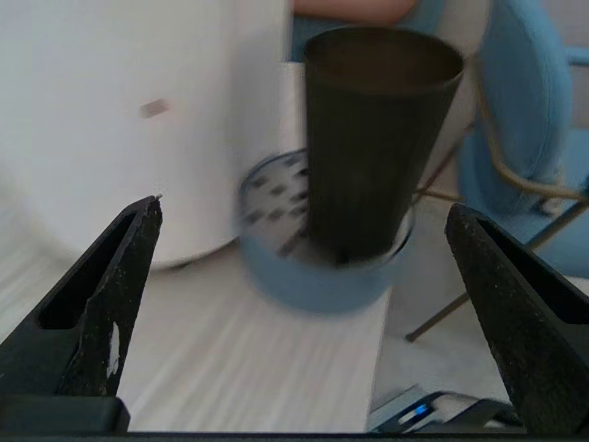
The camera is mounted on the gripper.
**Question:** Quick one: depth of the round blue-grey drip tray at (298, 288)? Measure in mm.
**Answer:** 273

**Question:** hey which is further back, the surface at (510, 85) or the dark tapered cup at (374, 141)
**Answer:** surface at (510, 85)

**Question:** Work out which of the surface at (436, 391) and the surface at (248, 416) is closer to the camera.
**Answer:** surface at (248, 416)

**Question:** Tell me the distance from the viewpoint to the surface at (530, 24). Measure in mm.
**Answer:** 624

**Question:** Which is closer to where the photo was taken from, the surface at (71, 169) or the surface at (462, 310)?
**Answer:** surface at (71, 169)

